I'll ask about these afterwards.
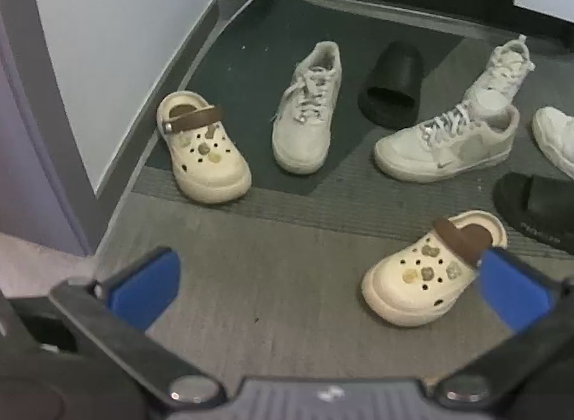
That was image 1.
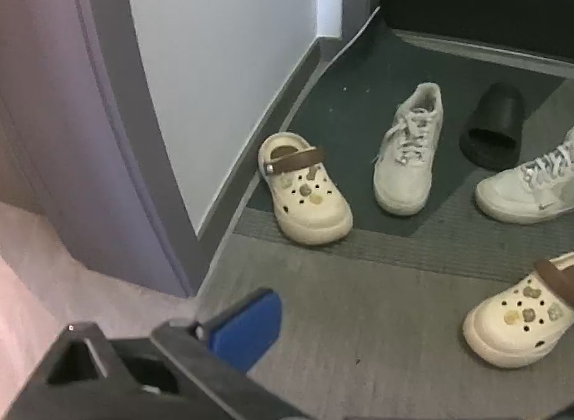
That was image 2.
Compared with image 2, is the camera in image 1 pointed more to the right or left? Right.
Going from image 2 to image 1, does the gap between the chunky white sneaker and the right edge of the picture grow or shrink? Grow.
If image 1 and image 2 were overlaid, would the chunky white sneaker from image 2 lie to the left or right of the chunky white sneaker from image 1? Right.
